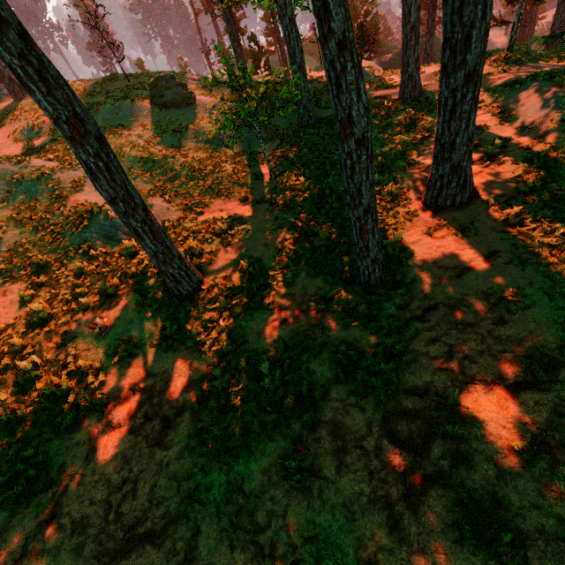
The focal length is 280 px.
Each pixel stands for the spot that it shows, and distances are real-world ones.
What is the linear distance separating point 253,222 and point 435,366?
8581 mm

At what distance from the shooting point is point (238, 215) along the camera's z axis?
12.5 metres

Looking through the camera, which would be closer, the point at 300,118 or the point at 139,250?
the point at 139,250

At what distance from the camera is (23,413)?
21.8ft

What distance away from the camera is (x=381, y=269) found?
7074mm

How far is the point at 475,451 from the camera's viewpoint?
13.9 feet

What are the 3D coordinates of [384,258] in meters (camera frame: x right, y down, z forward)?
(2.77, -0.66, 7.66)

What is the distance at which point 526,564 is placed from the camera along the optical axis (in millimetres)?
3262

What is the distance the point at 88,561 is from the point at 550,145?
15605mm

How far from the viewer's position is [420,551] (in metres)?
3.71

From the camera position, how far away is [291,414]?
5477 mm

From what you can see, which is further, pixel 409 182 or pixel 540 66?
pixel 540 66

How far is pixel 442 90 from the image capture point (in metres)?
6.93

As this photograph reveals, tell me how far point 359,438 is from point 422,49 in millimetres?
45529

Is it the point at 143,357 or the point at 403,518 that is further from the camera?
the point at 143,357

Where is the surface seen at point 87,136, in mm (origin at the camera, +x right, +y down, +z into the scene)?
(-4091, -3071, 5938)

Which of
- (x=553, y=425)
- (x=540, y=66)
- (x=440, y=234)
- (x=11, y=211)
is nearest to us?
(x=553, y=425)

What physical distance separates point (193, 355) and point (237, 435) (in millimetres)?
2519

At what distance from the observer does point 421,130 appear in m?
13.4

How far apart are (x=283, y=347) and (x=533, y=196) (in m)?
7.98

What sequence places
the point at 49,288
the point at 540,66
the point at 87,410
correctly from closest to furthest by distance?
the point at 87,410 < the point at 49,288 < the point at 540,66

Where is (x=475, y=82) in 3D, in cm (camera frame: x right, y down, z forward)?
(450, -466, 659)

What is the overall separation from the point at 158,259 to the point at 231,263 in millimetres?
2475
